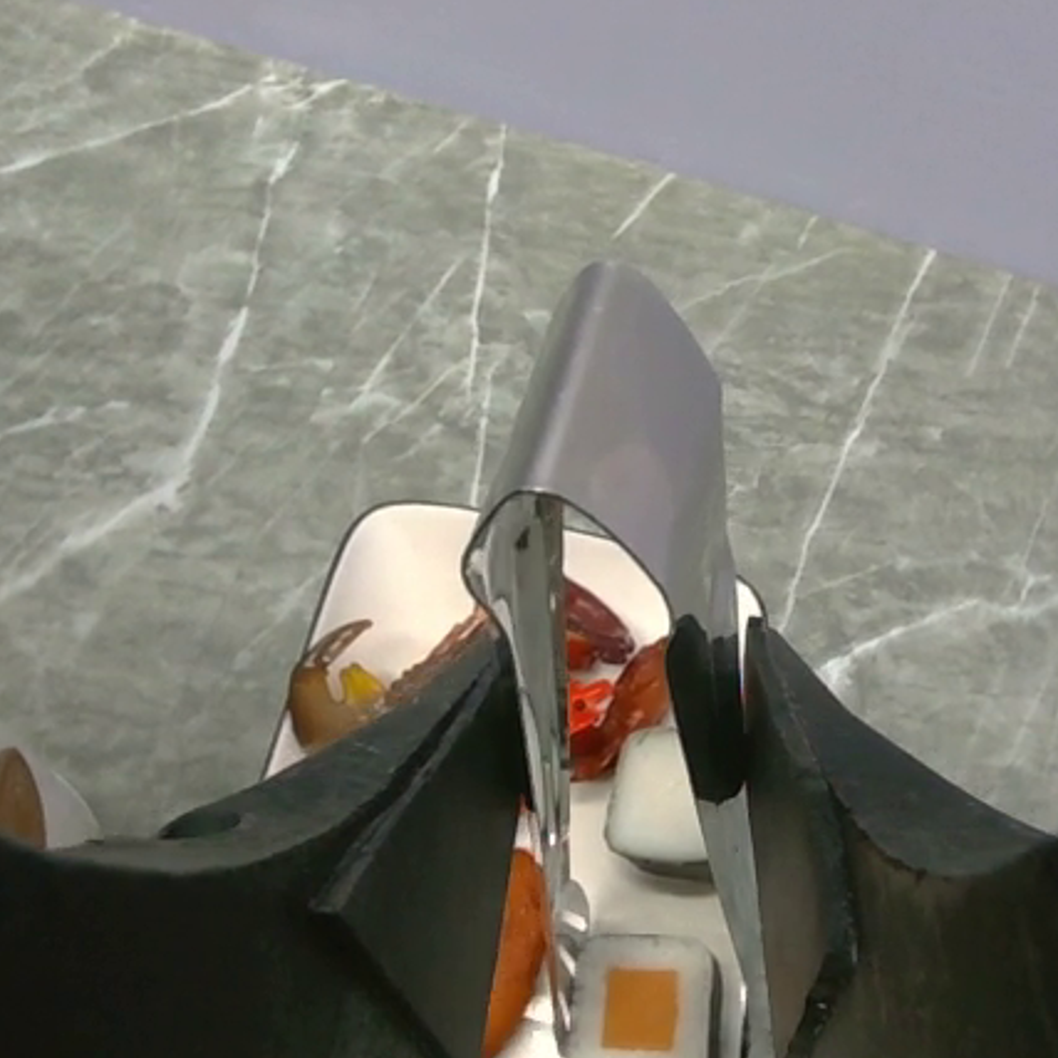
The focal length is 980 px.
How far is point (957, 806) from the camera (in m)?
0.081
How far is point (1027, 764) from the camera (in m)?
0.385
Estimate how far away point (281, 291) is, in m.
0.424
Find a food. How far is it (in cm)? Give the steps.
Pixel: (645, 999)
Endpoints: (573, 1010), (717, 1020)
Size in the image = √((717 - 573)² + (1020 - 1010)²) = 144 px
Actual size ≈ 4.0 cm
Distance from the camera = focal length × actual size / size in the image = 980 × 4.0 / 144 = 27.2 cm
